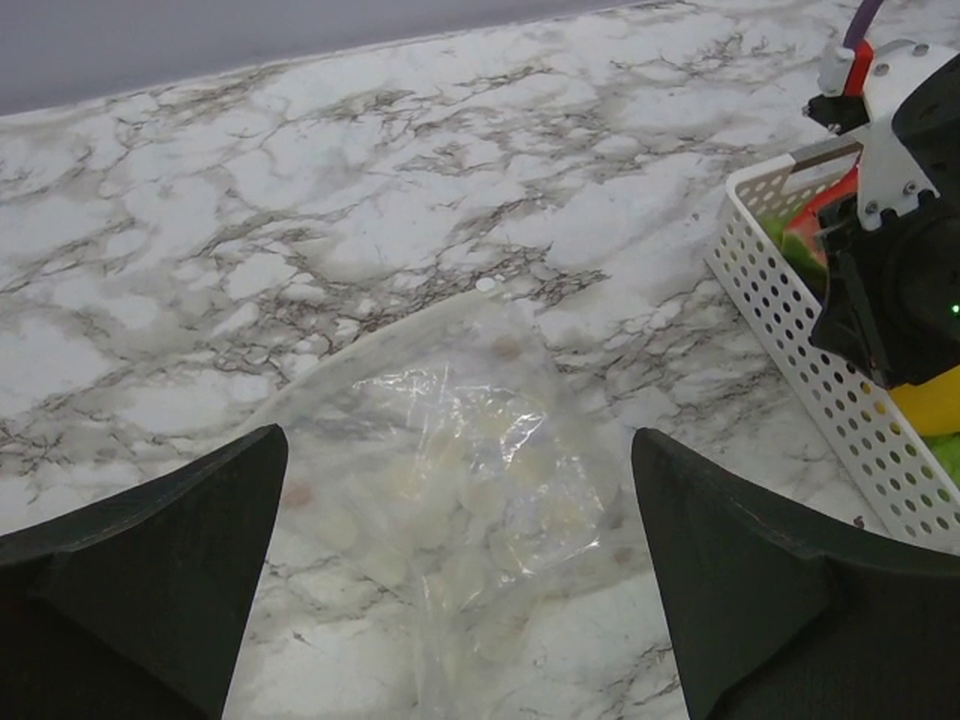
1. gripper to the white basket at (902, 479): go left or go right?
right
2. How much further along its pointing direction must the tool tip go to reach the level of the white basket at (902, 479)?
approx. 105 millimetres
